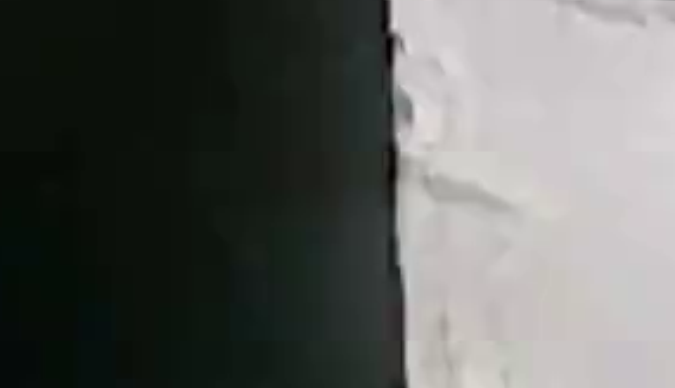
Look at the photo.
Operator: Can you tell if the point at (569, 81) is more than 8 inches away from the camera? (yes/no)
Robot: yes
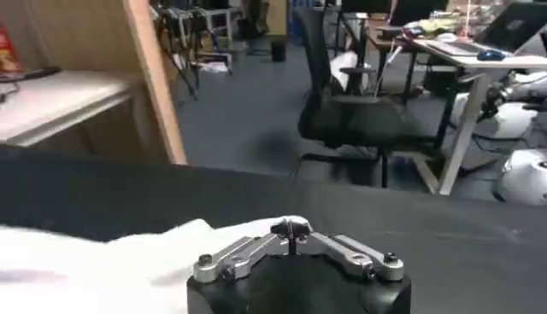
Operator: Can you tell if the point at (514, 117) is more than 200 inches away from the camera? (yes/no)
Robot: no
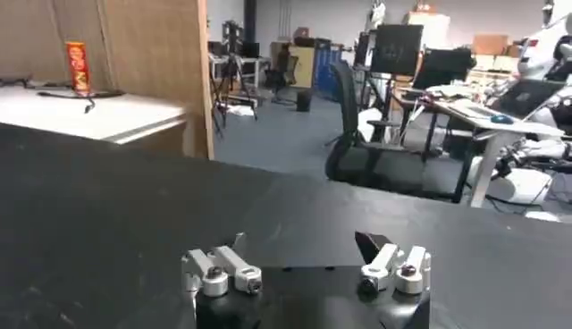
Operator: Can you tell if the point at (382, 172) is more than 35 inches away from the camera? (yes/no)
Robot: yes
